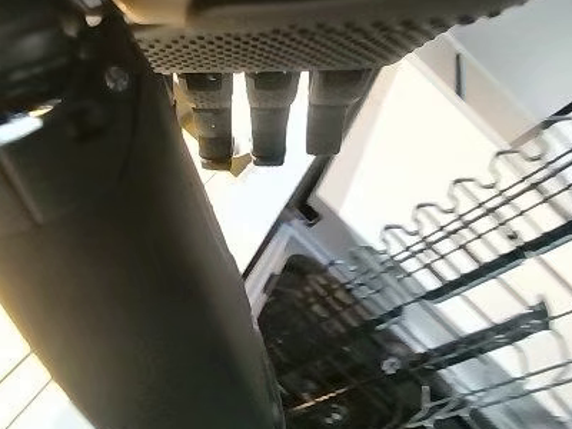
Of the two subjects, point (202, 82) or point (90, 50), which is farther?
point (202, 82)

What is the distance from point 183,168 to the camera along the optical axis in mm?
63

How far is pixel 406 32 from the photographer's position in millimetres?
68

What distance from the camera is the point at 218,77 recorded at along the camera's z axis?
4.50 inches

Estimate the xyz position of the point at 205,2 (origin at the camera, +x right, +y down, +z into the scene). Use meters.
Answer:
(-0.010, -0.026, 0.054)

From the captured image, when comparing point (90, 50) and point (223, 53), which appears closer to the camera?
point (90, 50)

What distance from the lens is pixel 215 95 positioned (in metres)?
0.125

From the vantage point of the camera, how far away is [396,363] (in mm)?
535

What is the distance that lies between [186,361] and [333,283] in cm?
47.6

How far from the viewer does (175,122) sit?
0.201ft

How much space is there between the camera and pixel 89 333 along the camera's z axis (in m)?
0.060

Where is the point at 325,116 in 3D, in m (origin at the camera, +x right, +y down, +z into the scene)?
(0.011, -0.029, 0.134)

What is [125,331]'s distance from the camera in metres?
0.062

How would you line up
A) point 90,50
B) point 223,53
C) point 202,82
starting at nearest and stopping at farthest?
point 90,50, point 223,53, point 202,82

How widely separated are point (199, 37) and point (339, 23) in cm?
2.3

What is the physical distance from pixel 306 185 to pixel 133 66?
1.675ft

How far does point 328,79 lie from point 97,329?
78mm

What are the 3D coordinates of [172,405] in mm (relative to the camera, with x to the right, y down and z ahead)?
(-19, 33, 71)

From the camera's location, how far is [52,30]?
48 mm

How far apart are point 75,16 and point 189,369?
0.054 m

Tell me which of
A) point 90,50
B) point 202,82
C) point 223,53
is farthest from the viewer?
point 202,82

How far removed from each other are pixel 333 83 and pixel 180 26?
54 mm

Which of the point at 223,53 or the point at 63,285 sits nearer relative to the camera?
the point at 63,285
